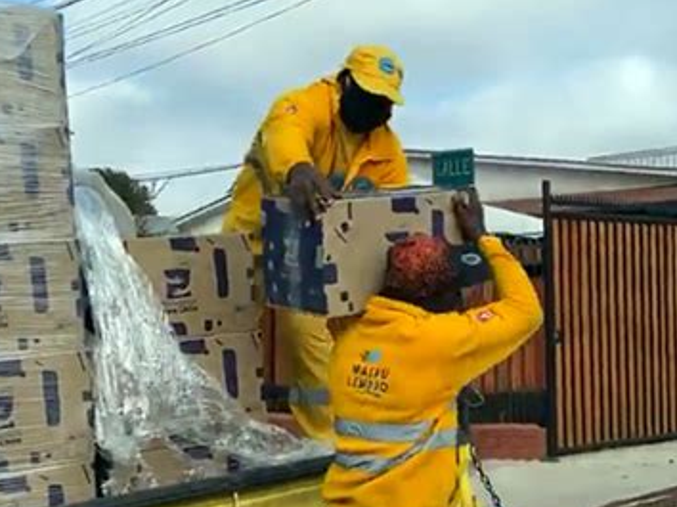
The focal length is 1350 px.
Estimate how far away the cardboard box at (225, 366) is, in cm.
459.4
